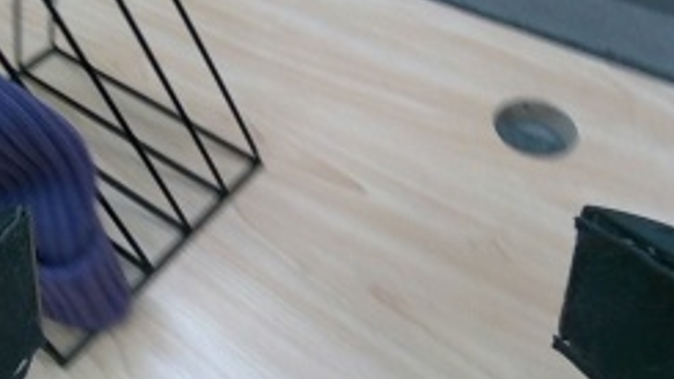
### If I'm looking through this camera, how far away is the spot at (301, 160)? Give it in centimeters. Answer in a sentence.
The spot at (301, 160) is at a depth of 36.0 cm.

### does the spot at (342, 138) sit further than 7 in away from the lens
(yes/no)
yes

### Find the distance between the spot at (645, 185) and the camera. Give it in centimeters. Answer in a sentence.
The depth of the spot at (645, 185) is 36.6 cm.

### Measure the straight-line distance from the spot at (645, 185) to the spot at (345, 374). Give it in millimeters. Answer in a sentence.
From the spot at (645, 185) to the spot at (345, 374) it is 208 mm.

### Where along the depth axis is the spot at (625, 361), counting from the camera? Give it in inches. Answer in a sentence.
The z-distance from the camera to the spot at (625, 361) is 3.3 in.

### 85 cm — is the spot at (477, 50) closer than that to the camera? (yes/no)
yes

